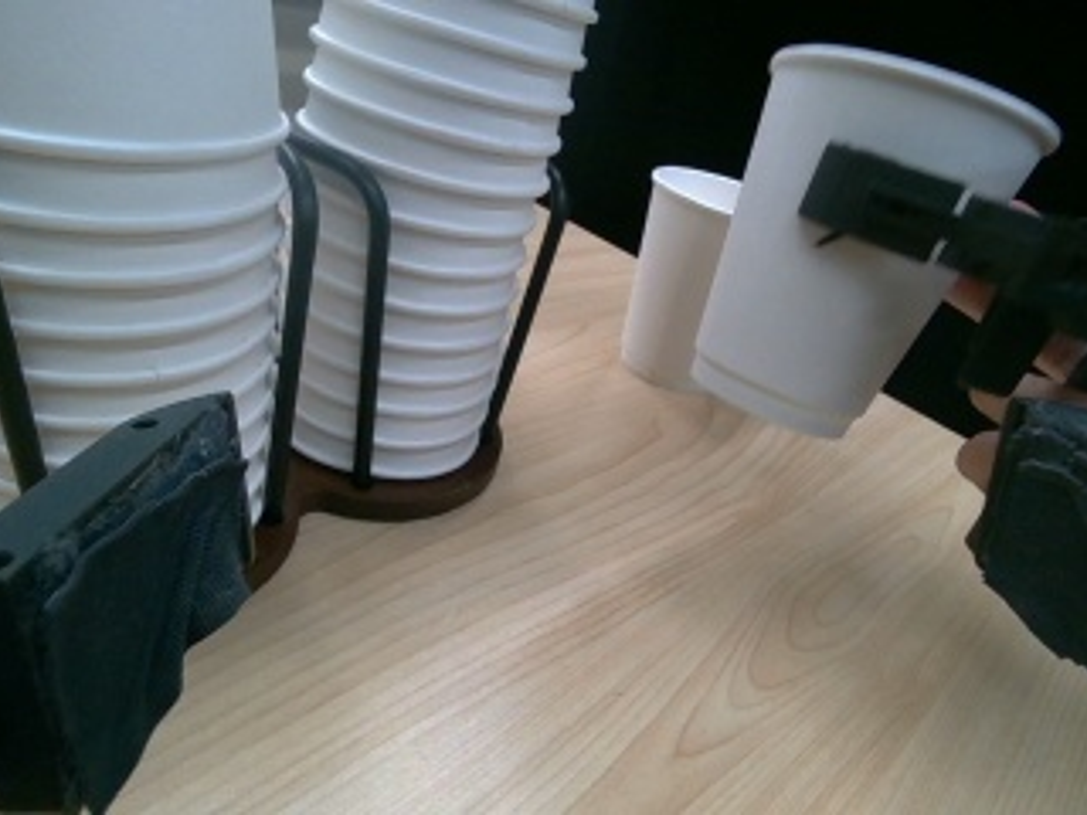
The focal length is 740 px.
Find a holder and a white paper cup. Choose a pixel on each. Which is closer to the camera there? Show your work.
Holder: pixel (310, 487), depth: about 27.0 cm
White paper cup: pixel (653, 314), depth: about 41.4 cm
Depths: 27.0 < 41.4
Closer to the camera: holder
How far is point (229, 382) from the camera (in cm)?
19.8
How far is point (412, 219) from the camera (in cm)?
22.7
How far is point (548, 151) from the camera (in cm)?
24.0
